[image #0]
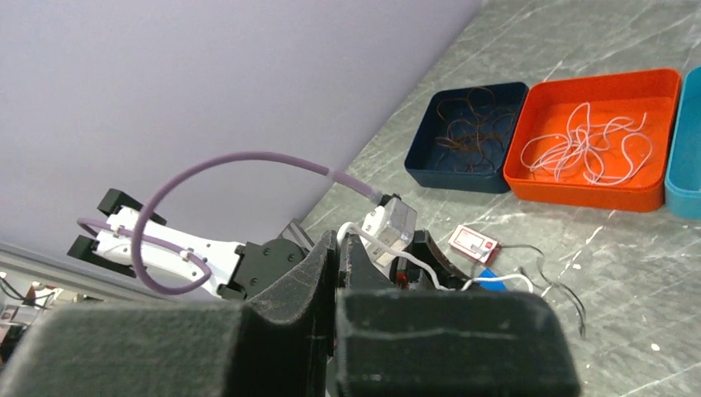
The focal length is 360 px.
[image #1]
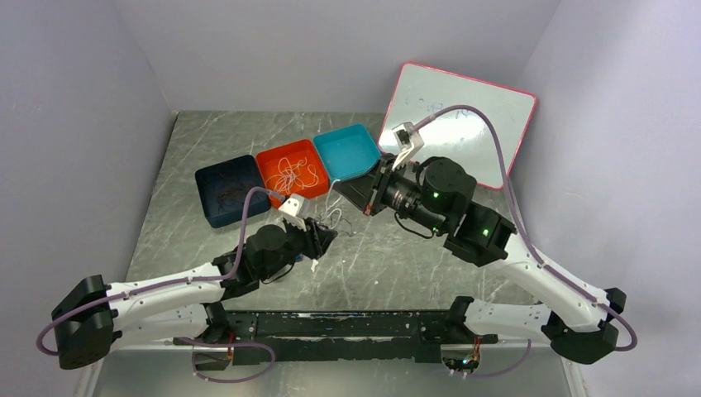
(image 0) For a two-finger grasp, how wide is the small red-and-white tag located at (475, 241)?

1.7 inches

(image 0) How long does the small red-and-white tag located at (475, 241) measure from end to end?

2.9 inches

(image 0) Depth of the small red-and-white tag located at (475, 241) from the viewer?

21.4 inches

